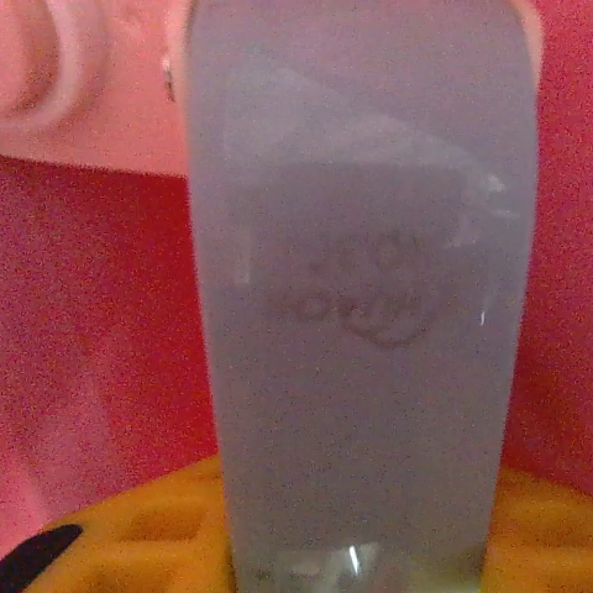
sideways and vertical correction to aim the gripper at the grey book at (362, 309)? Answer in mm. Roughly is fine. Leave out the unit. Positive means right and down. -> [0, -49]
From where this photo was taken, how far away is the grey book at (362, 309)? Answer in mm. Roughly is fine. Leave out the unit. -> 51
